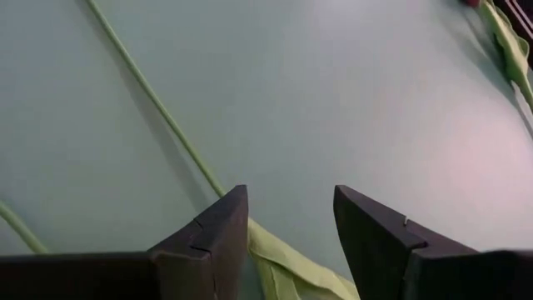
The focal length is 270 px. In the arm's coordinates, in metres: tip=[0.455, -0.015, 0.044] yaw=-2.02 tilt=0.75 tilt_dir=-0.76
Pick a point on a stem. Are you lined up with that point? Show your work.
Stem: pixel (164, 112)
Where the gripper would land, going straight down: (266, 211)
Gap right in the picture ≈ -0.061 m
Gap up in the picture ≈ 0.053 m
Picture right, in the arm's axes = (cos(yaw), sin(yaw)) = (cos(-2.02), sin(-2.02)) = (-0.434, -0.901)
Picture up, in the arm's axes = (-sin(yaw), cos(yaw)) = (0.901, -0.434)
Move = gap right × picture right + gap up × picture up = -0.061 × (-0.434, -0.901) + 0.053 × (0.901, -0.434) = (0.074, 0.032) m
New position = tip + move = (0.455, -0.015) + (0.074, 0.032) = (0.529, 0.017) m
Length of the move = √(0.074² + 0.032²) = 0.081 m
Lined up (within 0.02 m)? 0.081 ≥ 0.02, so no
